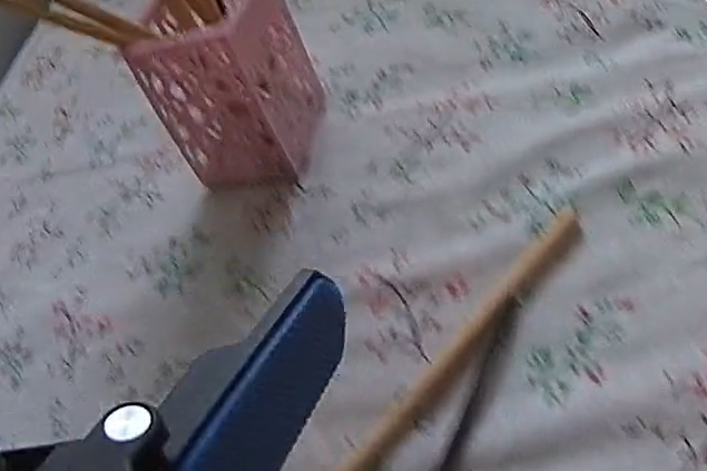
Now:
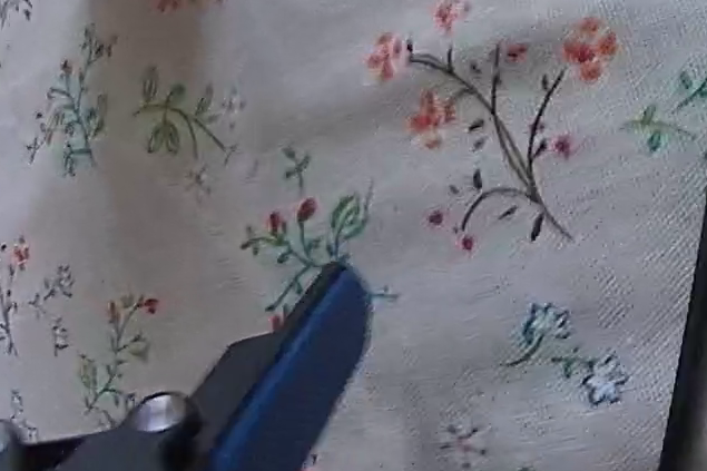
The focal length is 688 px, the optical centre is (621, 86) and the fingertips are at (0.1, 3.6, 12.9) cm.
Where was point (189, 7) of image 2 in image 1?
[266, 234]
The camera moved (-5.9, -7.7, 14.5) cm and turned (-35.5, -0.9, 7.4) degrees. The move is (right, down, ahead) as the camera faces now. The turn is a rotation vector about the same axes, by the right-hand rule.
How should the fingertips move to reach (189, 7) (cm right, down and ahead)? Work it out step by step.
In image 1: (266, 234)
Lens distortion: too large to triangulate
Depth: about 15.8 cm
Right of the camera: about -11.6 cm
Down from the camera: about -2.1 cm
From the fingertips = (right, down, depth) - fingertips = (-11.6, -2.1, 15.8) - (0.1, 3.6, 12.9) = (-11.7, -5.7, 2.9) cm
Would the fingertips close on that exact spot? no
